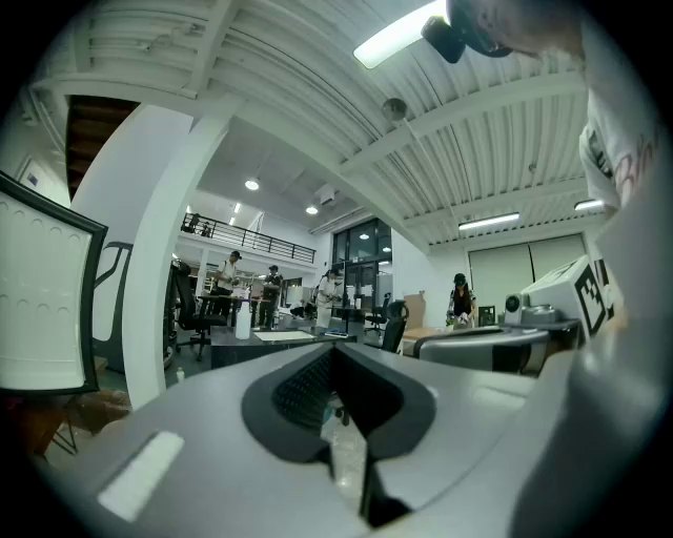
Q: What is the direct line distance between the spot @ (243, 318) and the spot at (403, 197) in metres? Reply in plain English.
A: From the spot @ (243, 318) to the spot at (403, 197) it is 2.68 meters.
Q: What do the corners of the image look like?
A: Dark and blacked out
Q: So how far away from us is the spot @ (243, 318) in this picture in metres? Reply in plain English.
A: The depth of the spot @ (243, 318) is 0.75 meters.
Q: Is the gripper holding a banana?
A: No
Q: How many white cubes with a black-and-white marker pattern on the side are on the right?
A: One
